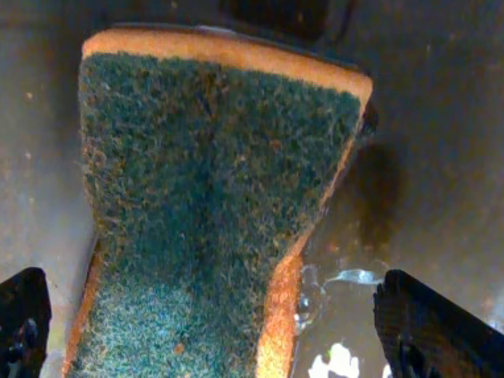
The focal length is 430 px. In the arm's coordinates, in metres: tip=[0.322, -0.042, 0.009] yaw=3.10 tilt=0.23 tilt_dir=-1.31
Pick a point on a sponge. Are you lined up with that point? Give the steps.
Sponge: at (210, 167)
Where the gripper would land: (209, 292)
Error right in the picture: about 0.001 m
Error up in the picture: about 0.033 m
Picture right, in the arm's axes = (cos(yaw), sin(yaw)) = (cos(3.10), sin(3.10)) = (-0.999, 0.042)
Picture up, in the arm's axes = (-sin(yaw), cos(yaw)) = (-0.042, -0.999)
Move = error right * picture right + error up * picture up = 0.001 * (-0.999, 0.042) + 0.033 * (-0.042, -0.999) = (-0.002, -0.033) m
Target = tip + move = (0.322, -0.042) + (-0.002, -0.033) = (0.320, -0.075) m
Length of the move = sqrt((-0.002)^2 + (-0.033)^2) = 0.033 m
Lined up (within 0.02 m)? 0.033 >= 0.02, so no
